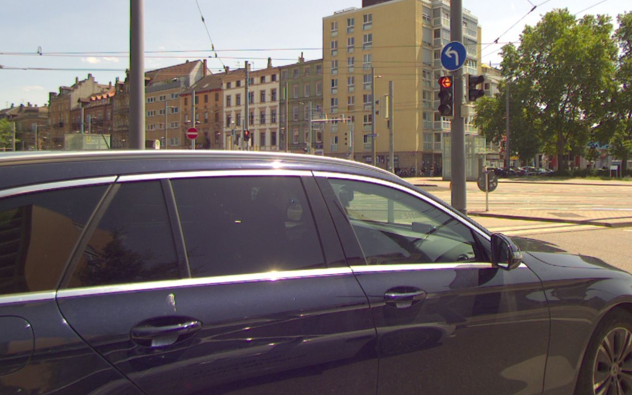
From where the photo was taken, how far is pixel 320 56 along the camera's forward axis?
7774cm

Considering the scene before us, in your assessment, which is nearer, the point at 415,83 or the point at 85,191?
the point at 85,191

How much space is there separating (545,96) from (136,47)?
62.4m

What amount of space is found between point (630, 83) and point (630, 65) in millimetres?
4366

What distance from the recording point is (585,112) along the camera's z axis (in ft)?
220

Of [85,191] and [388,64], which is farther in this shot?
[388,64]

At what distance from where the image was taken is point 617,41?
226 feet

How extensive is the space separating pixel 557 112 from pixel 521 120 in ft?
16.5

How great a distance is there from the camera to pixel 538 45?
65.0 meters

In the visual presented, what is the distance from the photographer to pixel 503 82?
205 feet

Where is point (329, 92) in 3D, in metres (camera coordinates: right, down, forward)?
(1.87, -14.94, 76.79)

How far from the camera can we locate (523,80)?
6396 centimetres

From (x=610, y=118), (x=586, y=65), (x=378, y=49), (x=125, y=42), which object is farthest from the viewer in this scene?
(x=378, y=49)

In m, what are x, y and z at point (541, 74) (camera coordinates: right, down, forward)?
(27.40, -14.37, 64.28)

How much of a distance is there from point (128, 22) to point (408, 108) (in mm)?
62069

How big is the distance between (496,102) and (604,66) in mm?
12860

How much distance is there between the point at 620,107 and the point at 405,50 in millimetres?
26176

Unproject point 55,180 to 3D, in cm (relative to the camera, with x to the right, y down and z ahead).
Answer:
(-102, -6, 201)

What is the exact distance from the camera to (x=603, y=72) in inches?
2561

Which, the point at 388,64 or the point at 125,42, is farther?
the point at 388,64

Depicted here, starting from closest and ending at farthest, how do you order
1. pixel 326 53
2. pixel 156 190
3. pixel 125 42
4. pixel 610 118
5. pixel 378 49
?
1. pixel 156 190
2. pixel 125 42
3. pixel 610 118
4. pixel 378 49
5. pixel 326 53

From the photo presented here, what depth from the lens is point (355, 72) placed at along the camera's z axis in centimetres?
7350

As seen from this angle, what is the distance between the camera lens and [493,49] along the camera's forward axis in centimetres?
7018
